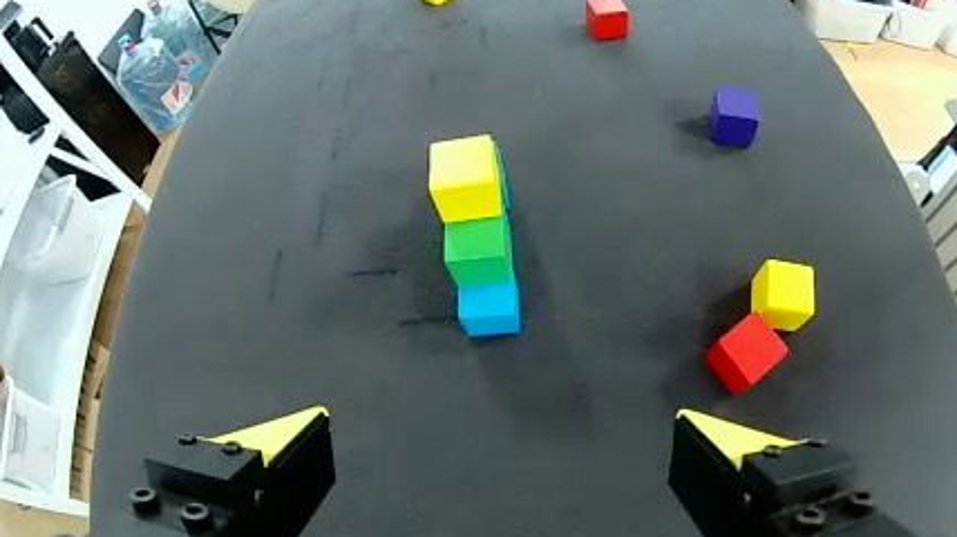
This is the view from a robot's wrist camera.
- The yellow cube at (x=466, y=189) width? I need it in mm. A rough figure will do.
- 33 mm
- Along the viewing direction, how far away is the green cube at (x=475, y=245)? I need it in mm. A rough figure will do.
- 231 mm or so.
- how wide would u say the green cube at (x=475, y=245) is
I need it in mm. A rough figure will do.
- About 32 mm across.
